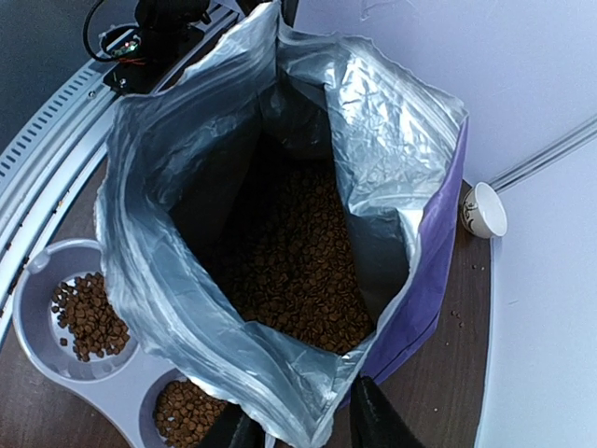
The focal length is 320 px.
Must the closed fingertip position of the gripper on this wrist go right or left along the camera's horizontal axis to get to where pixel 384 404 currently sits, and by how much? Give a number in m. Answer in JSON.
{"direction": "right", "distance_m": 0.020}

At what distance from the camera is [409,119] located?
0.114 m

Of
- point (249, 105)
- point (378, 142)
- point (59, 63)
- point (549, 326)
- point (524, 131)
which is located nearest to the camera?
point (378, 142)

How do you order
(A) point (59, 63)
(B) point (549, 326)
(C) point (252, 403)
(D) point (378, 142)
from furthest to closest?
(B) point (549, 326), (A) point (59, 63), (D) point (378, 142), (C) point (252, 403)

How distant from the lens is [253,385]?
0.080 m

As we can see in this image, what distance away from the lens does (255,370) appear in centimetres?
8.5

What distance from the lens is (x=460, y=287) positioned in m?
0.524

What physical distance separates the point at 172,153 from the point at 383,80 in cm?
9.5

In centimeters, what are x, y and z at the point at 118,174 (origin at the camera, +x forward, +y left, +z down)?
(9.2, 6.1, -1.6)

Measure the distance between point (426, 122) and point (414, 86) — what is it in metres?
0.016

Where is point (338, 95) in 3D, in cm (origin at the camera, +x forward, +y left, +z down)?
(13.1, -1.5, -5.5)

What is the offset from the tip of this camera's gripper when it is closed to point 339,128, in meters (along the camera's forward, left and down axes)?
(0.043, -0.014, -0.096)

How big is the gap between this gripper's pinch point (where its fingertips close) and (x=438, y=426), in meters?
0.455

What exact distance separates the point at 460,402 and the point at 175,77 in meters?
0.695

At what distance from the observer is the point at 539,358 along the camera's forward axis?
0.420 m

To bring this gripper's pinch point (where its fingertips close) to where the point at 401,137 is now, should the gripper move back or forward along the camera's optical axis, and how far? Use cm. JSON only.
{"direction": "forward", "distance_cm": 2.6}

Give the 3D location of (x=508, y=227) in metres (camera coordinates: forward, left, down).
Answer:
(0.629, -0.477, 0.013)

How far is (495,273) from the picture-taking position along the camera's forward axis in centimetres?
60.9

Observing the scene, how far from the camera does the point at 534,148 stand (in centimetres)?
59.0

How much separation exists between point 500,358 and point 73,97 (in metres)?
0.835

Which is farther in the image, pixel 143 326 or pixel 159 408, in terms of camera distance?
pixel 159 408

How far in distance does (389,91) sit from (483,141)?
0.650m

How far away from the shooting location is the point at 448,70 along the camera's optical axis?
523mm

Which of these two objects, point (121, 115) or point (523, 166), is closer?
point (121, 115)

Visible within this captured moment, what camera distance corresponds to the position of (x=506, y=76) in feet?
1.587

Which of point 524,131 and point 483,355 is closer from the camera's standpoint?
point 483,355

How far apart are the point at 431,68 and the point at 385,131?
1.743 feet
